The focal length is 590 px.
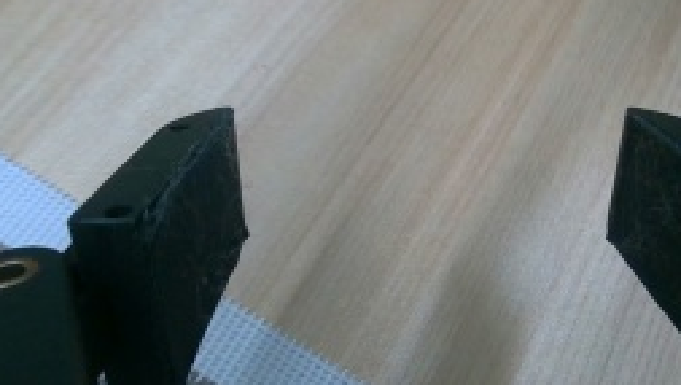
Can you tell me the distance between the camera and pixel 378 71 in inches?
5.77

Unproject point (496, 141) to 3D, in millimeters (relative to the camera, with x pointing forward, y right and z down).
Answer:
(141, 39, -13)

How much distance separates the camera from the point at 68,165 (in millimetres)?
135

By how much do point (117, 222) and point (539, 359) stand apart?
91mm

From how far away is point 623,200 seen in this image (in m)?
0.098

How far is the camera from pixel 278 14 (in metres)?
0.151

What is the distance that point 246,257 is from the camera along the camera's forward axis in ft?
0.422

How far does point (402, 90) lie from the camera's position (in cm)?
14.5

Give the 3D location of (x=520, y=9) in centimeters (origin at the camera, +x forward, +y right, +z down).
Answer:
(15.6, 5.0, -5.1)

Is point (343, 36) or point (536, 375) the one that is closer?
point (536, 375)

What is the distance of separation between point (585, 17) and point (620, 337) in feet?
0.285

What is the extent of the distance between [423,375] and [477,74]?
7.5 centimetres

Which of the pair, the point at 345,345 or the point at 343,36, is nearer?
the point at 345,345

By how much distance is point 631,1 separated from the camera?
158 mm

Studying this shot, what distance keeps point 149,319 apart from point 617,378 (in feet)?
0.321

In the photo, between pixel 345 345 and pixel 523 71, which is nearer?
pixel 345 345

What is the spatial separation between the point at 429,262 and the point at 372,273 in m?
0.013

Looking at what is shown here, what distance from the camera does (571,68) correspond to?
149 mm

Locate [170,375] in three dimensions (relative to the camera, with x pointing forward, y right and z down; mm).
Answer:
(79, -22, 24)

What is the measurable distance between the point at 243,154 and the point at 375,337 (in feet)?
0.168

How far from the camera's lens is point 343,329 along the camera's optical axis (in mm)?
124
